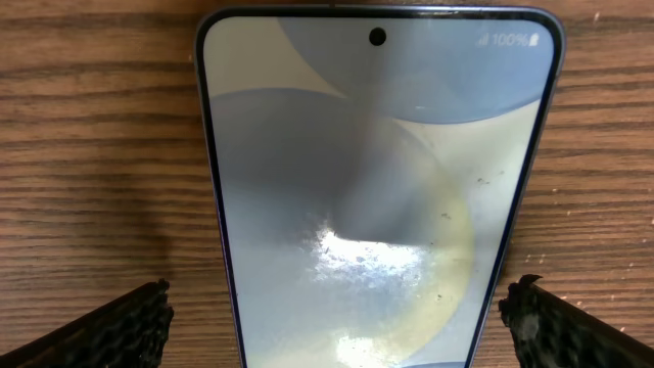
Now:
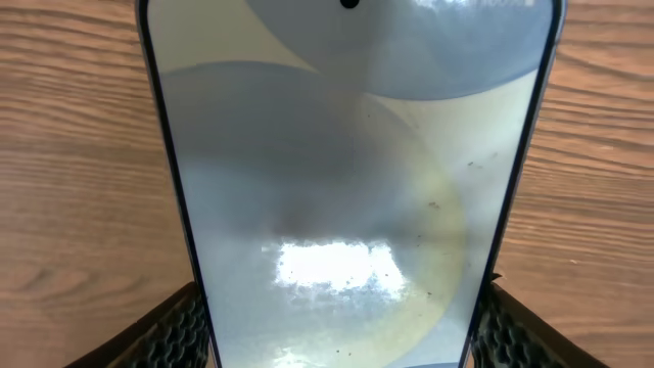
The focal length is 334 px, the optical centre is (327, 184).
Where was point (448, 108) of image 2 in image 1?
moved
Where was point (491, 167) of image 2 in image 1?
moved
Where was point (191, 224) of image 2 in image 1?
moved
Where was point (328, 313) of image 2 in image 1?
moved
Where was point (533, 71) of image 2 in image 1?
moved
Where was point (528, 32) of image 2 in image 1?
moved
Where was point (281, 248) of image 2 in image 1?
moved
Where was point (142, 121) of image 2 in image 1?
[38, 225]
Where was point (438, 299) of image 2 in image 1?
moved
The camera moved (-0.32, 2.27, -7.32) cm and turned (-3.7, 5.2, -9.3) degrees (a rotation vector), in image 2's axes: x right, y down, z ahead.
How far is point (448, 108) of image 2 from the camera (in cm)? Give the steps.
In image 1: it moved, so can't triangulate
Depth by eye ≈ 7.0 cm
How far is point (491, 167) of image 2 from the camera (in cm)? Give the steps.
In image 1: it moved, so can't triangulate
Depth by eye ≈ 7.5 cm
